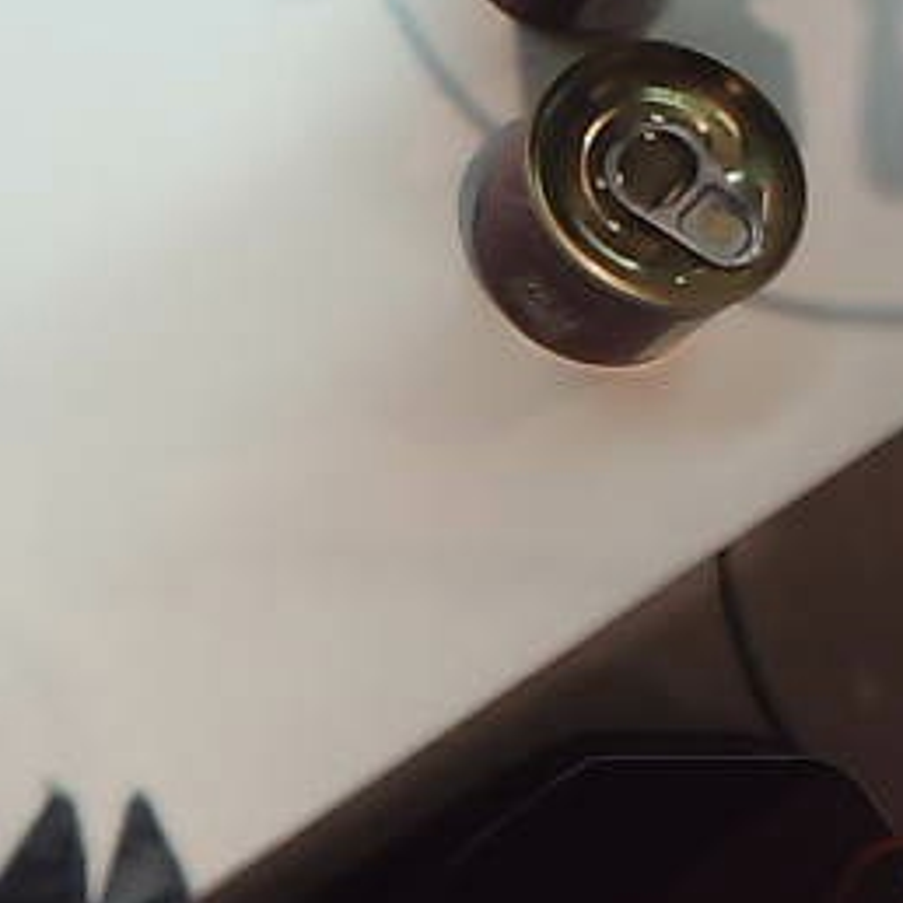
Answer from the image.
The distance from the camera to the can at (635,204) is 28.8 cm.
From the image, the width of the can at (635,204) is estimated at 6.2 cm.
